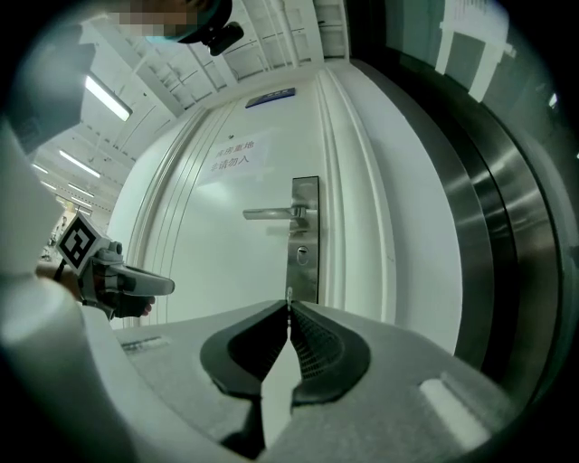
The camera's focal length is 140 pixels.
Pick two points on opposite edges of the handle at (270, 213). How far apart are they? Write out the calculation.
Physical size ≈ 12.9 cm
Edges: (243, 213), (305, 213)
Apparent size = 305 − 243 = 62 px
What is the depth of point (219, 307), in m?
0.30
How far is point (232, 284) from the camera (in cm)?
31.2
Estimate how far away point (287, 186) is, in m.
0.36
